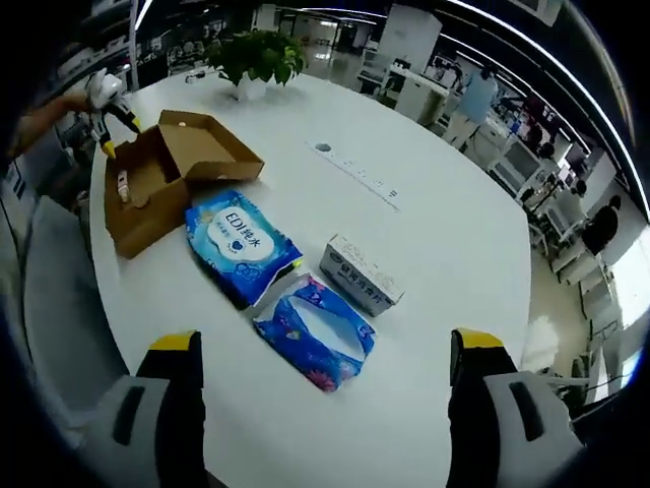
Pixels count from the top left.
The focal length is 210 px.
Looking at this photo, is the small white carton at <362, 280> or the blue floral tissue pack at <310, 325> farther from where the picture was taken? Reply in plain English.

Depth comparison of the small white carton at <362, 280> and the blue floral tissue pack at <310, 325>: the farther is the small white carton.

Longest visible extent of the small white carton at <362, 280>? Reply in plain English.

The estimated length of the small white carton at <362, 280> is 4.5 inches.

